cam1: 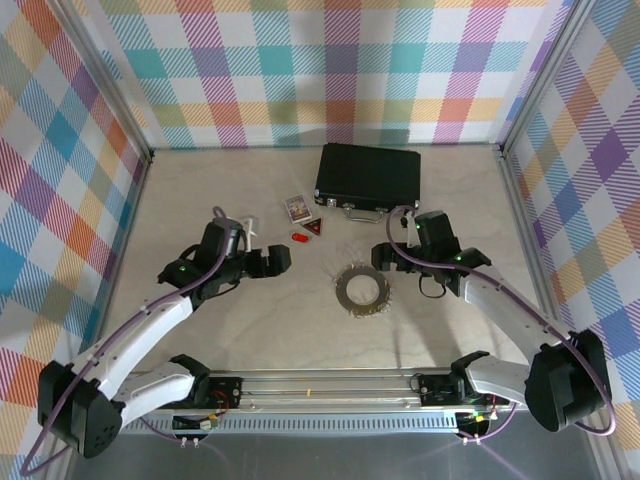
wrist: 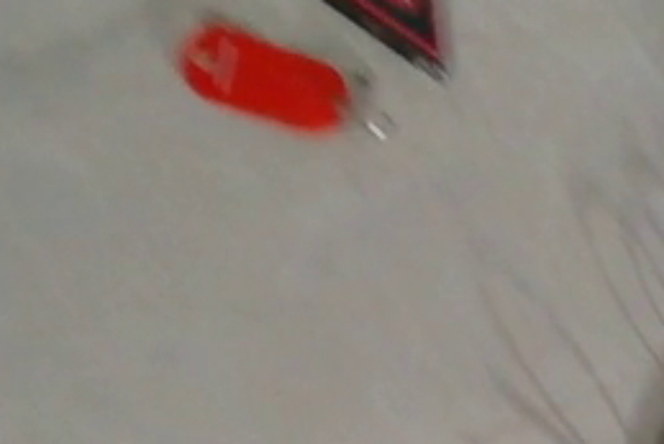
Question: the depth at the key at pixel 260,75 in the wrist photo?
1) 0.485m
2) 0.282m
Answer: 2

